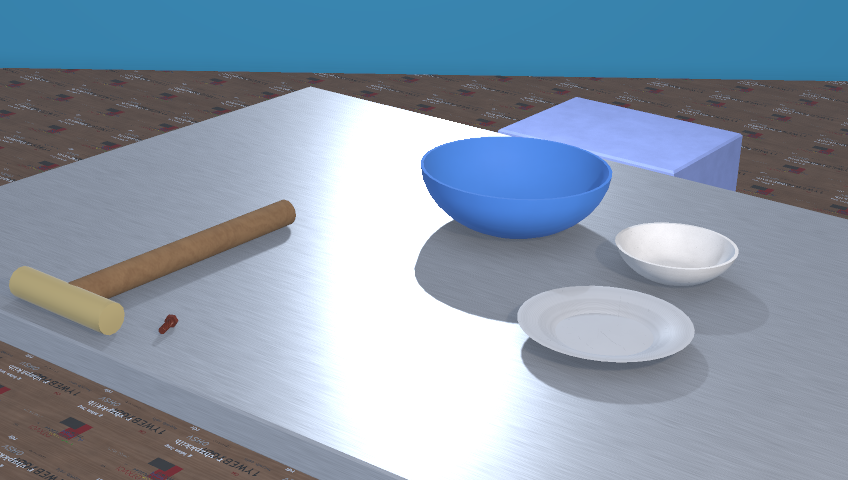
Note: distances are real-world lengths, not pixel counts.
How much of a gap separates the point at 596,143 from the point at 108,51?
2.49 m

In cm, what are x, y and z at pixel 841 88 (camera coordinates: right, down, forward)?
(139.6, -50.7, 475.0)

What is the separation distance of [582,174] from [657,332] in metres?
0.29

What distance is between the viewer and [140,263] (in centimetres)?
120.1

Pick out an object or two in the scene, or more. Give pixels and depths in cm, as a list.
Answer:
- hammer (141, 270): 119.8 cm

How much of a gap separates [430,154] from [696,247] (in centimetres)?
27.3

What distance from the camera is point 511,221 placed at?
50.76 inches

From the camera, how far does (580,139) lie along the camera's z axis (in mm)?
2595

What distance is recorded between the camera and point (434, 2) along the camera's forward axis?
15.216 ft

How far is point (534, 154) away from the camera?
1439mm

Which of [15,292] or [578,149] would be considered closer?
[15,292]

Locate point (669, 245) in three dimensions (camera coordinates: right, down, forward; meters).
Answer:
(0.226, 0.005, 1.310)

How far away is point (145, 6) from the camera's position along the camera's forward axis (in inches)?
180.30

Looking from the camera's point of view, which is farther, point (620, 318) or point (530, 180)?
point (530, 180)

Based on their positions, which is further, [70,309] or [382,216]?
[382,216]

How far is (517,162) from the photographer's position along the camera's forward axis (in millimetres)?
1442

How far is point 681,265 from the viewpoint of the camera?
128.8cm

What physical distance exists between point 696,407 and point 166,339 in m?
0.41
